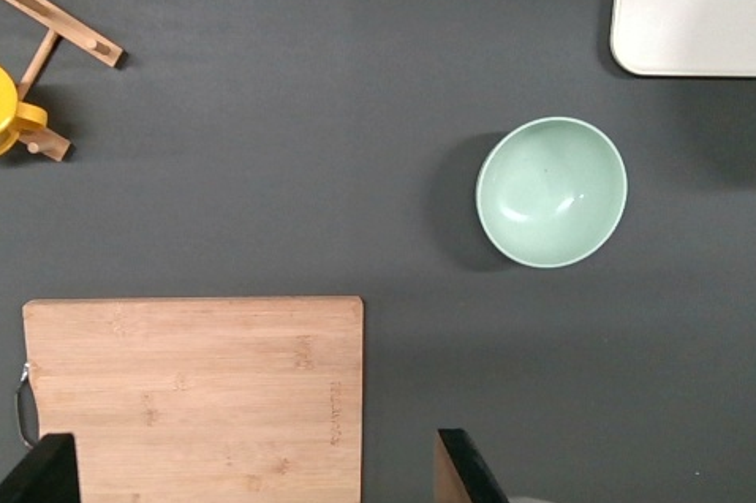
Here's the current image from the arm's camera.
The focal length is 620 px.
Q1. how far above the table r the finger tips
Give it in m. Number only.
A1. 0.436

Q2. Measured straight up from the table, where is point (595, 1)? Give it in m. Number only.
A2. 0.000

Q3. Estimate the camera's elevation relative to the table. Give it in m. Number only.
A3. 0.587

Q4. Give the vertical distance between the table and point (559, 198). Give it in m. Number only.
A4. 0.015

